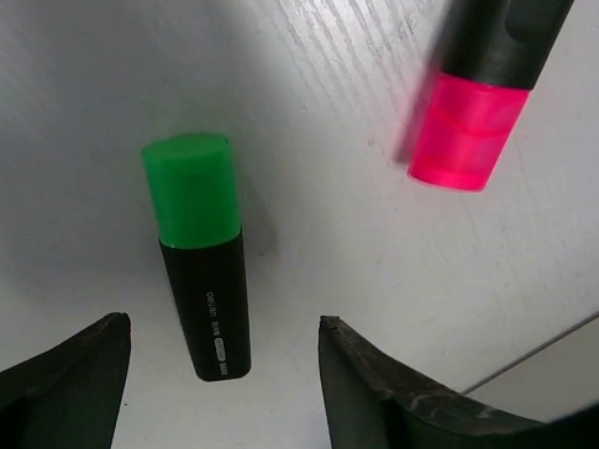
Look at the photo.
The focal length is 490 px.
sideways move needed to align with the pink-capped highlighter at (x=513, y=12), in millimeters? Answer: right by 76
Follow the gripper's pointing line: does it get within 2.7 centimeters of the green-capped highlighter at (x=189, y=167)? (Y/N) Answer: N
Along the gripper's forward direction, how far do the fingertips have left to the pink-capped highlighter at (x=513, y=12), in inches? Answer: 1.9
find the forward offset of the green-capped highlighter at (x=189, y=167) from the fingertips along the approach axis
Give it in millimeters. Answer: 32
